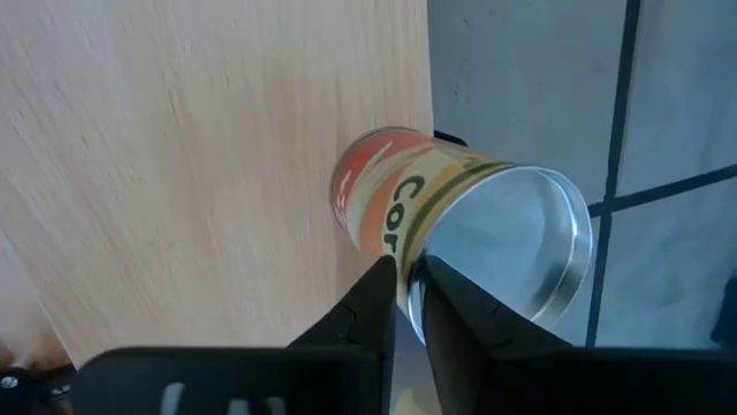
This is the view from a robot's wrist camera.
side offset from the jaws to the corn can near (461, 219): Right by 1.8cm
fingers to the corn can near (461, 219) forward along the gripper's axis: 1.6cm
